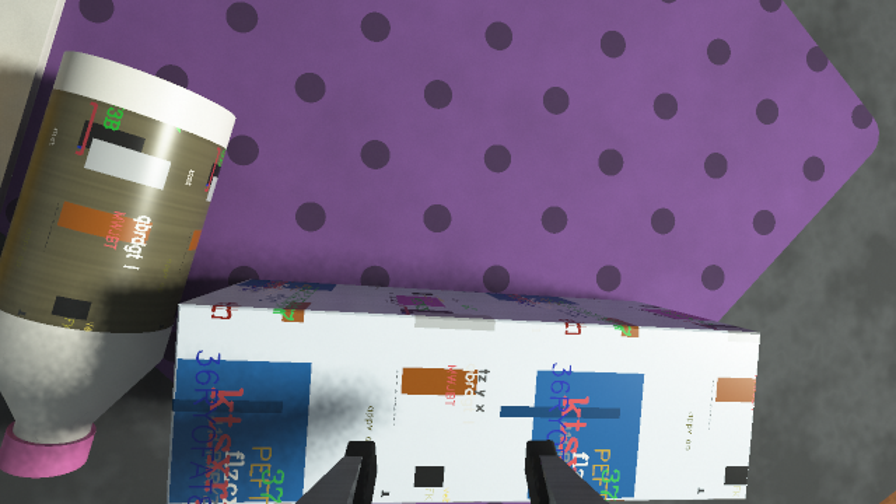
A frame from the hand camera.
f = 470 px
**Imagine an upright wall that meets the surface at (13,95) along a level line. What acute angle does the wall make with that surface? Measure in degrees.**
about 90°

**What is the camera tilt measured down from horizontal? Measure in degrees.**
about 81°

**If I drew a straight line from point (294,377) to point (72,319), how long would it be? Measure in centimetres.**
about 9 cm

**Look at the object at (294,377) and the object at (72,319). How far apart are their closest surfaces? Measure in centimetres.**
about 2 cm

